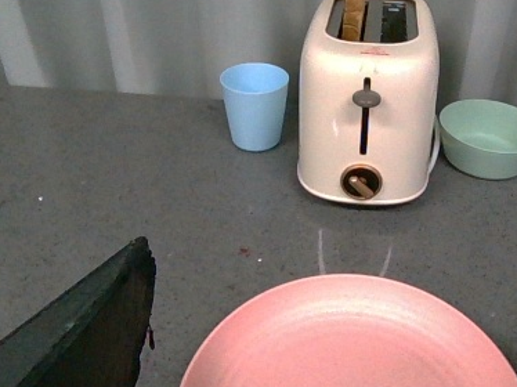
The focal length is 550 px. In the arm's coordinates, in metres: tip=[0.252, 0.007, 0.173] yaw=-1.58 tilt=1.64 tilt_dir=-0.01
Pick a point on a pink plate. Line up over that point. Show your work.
Pink plate: at (351, 376)
Spot straight below the gripper: below the picture
Gap right in the picture ≈ 0.014 m
Gap up in the picture ≈ 0.198 m
Picture right, in the arm's axes = (cos(yaw), sin(yaw)) = (cos(-1.58), sin(-1.58)) = (-0.009, -1.000)
Picture up, in the arm's axes = (-sin(yaw), cos(yaw)) = (1.000, -0.009)
Move = gap right × picture right + gap up × picture up = 0.014 × (-0.009, -1.000) + 0.198 × (1.000, -0.009) = (0.198, -0.016) m
Goal = tip + move = (0.252, 0.007) + (0.198, -0.016) = (0.450, -0.009) m
Distance to move = √(0.198² + (-0.016)²) = 0.199 m
Lined up before the move (within 0.02 m)? 0.199 ≥ 0.02, so no
